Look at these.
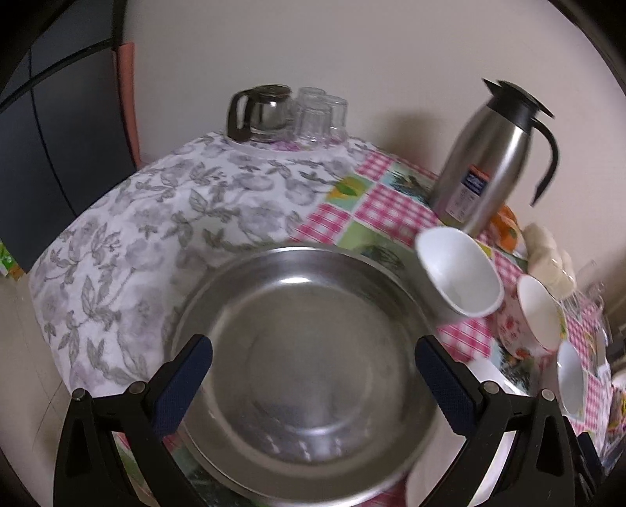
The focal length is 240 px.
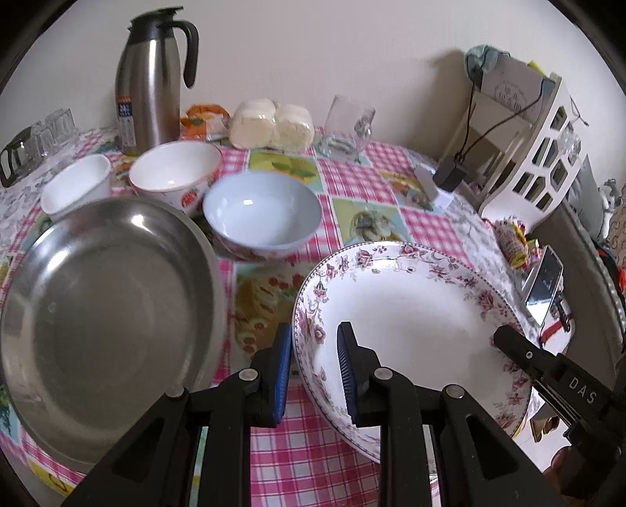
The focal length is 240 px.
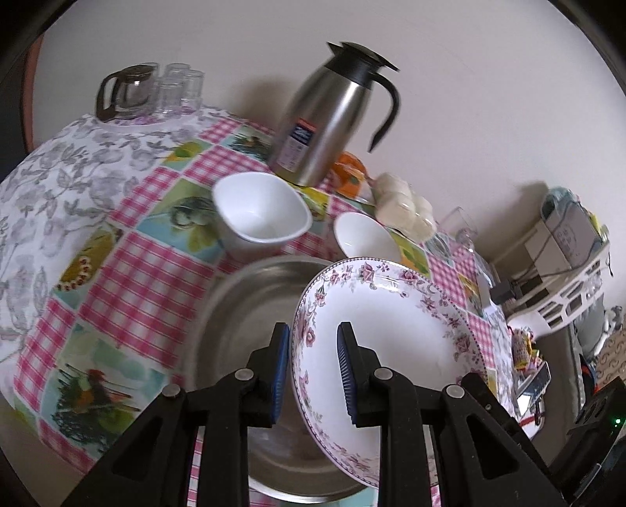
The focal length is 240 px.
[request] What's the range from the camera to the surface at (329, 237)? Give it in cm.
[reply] 30.3 cm
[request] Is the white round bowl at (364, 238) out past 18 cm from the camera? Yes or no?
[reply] yes
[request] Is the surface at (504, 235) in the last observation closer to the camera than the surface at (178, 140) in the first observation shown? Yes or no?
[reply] yes
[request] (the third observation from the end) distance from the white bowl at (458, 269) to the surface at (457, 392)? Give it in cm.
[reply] 24.0 cm
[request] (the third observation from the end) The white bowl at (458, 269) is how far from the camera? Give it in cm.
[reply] 26.2 cm
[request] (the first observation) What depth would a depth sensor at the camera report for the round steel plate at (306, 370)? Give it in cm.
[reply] 19.5 cm
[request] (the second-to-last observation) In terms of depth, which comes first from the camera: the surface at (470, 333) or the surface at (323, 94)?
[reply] the surface at (470, 333)
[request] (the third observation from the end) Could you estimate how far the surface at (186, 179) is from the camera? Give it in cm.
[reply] 33.2 cm
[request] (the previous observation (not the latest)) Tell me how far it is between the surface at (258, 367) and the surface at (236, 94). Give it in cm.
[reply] 57.6 cm
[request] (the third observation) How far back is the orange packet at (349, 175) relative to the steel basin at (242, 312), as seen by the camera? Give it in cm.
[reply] 24.6 cm
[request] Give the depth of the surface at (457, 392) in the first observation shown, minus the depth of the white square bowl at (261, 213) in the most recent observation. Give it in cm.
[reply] -26.1 cm
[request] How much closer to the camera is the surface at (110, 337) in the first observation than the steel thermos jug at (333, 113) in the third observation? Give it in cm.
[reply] 14.3 cm
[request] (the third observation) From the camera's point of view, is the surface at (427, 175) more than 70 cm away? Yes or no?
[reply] no
